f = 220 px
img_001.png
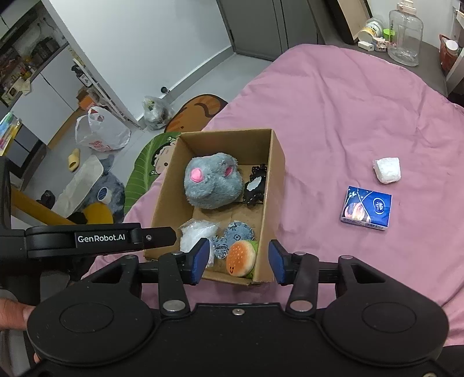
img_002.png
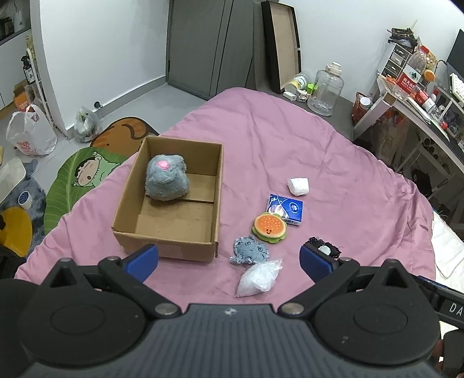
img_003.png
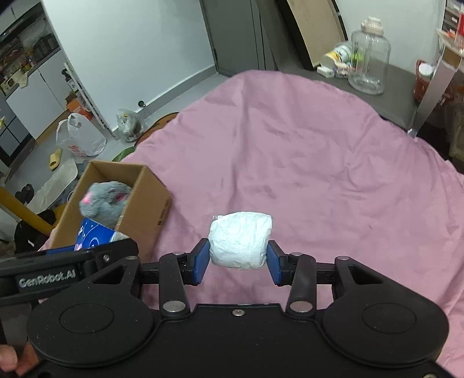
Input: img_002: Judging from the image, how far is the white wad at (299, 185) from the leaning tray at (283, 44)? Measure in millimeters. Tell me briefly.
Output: My estimate is 741 millimetres.
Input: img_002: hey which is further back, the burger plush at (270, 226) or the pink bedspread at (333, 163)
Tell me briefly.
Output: My answer is the pink bedspread.
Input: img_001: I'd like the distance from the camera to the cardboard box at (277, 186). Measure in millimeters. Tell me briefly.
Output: It's 287 millimetres away.
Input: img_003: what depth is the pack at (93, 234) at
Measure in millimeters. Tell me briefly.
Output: The depth is 154 millimetres.
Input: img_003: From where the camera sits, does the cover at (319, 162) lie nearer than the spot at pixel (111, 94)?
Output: Yes.
